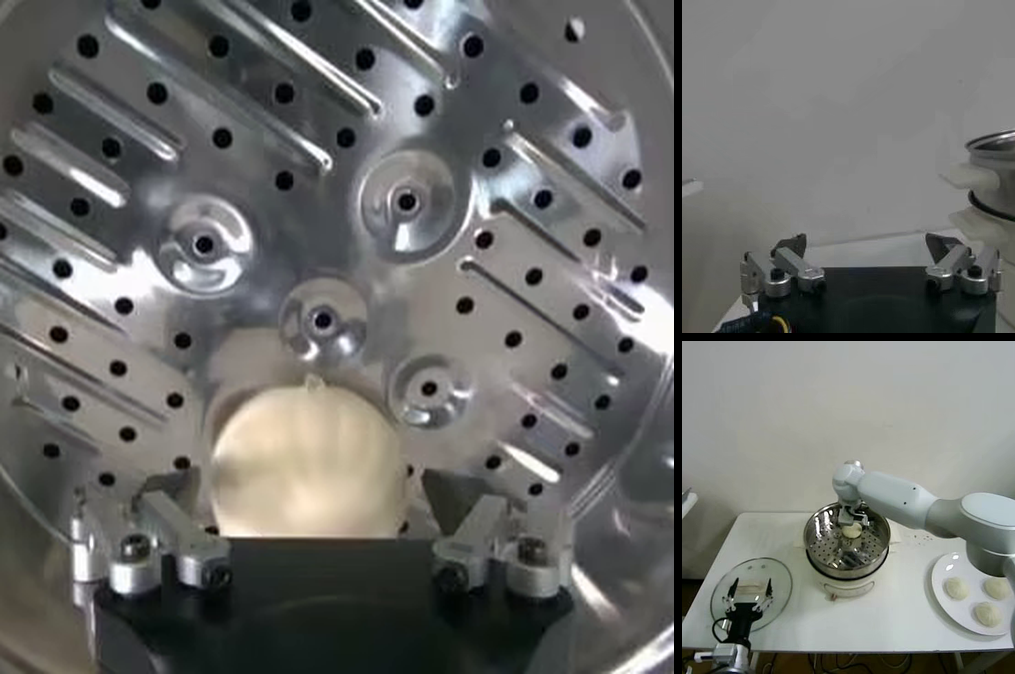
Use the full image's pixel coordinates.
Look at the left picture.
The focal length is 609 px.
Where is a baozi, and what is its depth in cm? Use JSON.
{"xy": [306, 459], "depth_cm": 23.3}
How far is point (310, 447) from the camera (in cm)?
23.4
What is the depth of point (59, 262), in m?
0.214
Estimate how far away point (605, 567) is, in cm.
22.6
